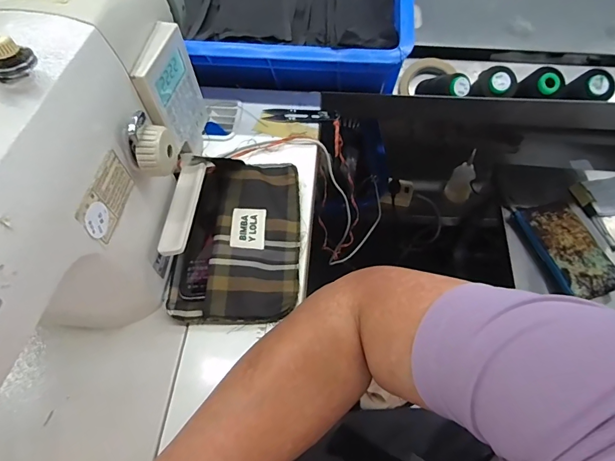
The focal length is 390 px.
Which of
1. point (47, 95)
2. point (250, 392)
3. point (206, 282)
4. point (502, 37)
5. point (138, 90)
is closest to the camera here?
point (47, 95)

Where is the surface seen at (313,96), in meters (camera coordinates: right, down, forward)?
(0.010, -0.188, 0.555)

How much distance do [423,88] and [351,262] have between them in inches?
27.19

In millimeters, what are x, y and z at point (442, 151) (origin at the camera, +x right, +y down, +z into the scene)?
(404, -236, 1144)

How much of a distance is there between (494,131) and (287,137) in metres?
0.77

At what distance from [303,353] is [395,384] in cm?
7.2

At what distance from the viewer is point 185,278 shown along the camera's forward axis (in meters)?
0.41

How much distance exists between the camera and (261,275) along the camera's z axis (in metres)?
0.41

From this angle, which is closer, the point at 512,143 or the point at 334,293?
the point at 334,293

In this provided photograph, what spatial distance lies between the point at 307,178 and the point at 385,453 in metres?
0.34

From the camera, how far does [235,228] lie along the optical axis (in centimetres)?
42.7

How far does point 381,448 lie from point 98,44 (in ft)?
1.58

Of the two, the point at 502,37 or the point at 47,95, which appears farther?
the point at 502,37

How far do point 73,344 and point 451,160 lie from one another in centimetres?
105.1

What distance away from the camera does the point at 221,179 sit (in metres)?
0.46

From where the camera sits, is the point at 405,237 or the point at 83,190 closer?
the point at 83,190

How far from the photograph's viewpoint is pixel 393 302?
0.953 ft

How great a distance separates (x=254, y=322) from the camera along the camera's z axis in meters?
0.39

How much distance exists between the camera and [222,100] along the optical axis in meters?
0.56

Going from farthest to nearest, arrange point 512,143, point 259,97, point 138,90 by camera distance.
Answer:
point 512,143, point 259,97, point 138,90

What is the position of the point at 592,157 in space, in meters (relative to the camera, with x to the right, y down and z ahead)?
(0.908, -0.232, 1.168)

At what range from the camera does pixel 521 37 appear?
0.67 meters

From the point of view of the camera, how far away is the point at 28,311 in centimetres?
24.1
